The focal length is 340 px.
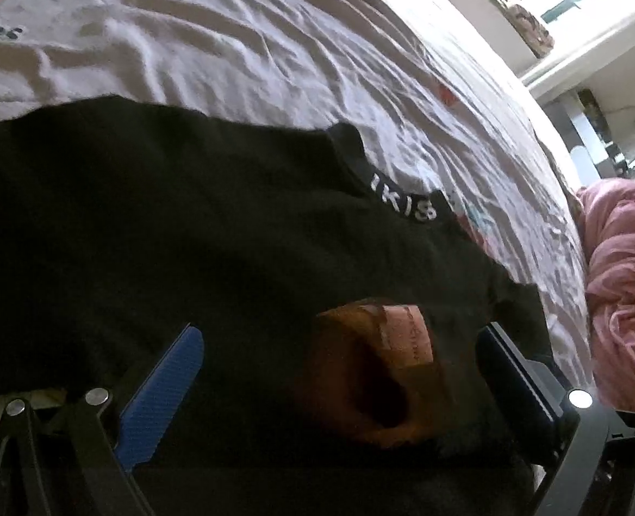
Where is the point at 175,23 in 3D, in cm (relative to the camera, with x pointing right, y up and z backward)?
(-11.5, 17.9, -19.7)

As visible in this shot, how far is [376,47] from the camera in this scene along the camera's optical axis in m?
0.37

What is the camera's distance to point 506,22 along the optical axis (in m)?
1.84

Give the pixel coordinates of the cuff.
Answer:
(371, 379)

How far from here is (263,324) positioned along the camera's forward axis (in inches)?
6.84

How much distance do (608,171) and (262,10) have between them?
263.7 centimetres

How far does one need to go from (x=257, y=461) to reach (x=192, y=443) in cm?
3.4

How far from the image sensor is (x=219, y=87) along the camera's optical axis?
21.5 centimetres

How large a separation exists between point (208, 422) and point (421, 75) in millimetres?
477

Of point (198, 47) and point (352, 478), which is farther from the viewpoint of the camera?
point (198, 47)

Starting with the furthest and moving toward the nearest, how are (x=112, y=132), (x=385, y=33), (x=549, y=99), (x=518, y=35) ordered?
(x=549, y=99) → (x=518, y=35) → (x=385, y=33) → (x=112, y=132)

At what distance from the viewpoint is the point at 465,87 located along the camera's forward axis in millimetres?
589

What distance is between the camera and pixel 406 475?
18.1cm

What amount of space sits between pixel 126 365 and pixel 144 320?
0.02 meters

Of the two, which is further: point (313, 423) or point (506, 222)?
point (506, 222)

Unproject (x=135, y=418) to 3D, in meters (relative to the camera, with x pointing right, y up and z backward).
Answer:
(-0.046, -0.041, -0.068)

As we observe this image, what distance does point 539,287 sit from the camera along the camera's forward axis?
426 millimetres

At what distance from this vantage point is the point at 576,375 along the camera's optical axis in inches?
16.98
